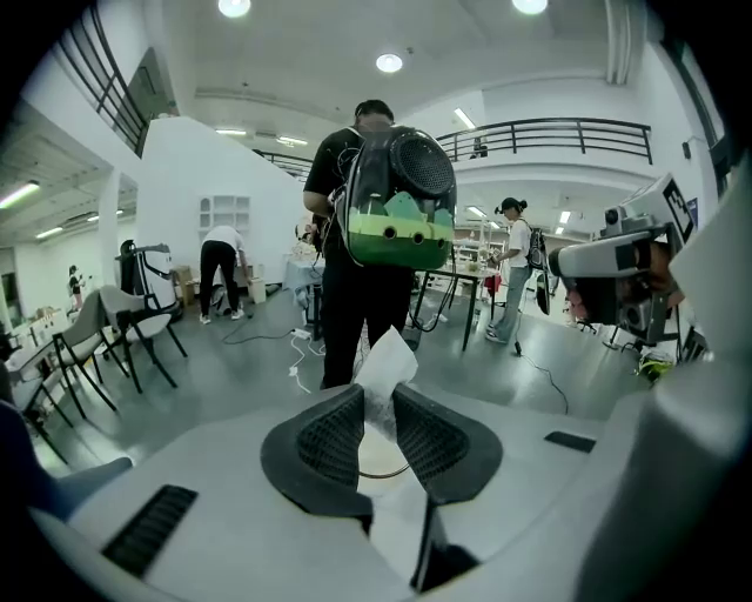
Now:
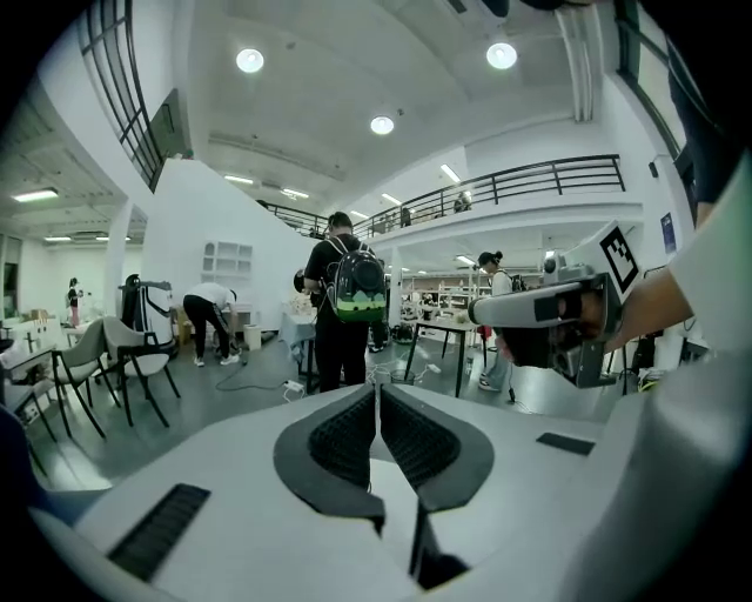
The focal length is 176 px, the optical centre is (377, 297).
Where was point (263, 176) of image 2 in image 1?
[257, 126]
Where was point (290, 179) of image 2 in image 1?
[287, 126]
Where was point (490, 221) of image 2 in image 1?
[507, 171]
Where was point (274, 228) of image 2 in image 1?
[272, 177]
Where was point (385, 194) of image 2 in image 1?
hidden
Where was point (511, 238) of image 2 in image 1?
[528, 191]
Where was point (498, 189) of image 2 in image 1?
[517, 139]
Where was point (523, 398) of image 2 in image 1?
[528, 352]
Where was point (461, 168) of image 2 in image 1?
[477, 114]
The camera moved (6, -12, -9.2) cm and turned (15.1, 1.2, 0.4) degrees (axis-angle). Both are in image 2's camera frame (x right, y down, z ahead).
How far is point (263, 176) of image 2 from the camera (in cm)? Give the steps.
Match in image 1: (257, 126)
Lens distortion: too large to triangulate
Depth ≈ 726.1 cm
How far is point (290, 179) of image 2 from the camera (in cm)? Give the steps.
Match in image 1: (287, 126)
Lens distortion: too large to triangulate
Depth ≈ 785.5 cm
